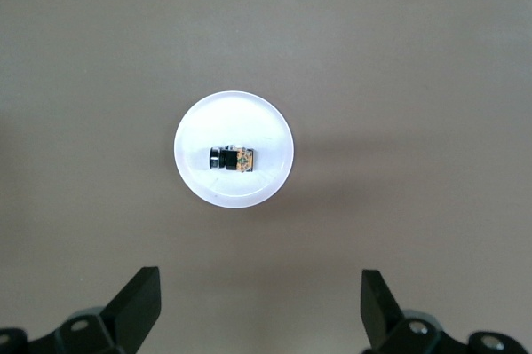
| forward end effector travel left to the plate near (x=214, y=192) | 39 cm |
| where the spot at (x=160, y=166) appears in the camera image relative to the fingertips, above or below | above |
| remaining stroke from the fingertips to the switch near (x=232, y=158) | 36 cm |
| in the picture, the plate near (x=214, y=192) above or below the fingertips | above |
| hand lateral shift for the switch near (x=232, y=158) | left: 7 cm |
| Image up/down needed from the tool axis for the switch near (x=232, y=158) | up |
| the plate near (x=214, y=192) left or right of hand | left |
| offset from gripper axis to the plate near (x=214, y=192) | left: 10 cm and down: 5 cm |
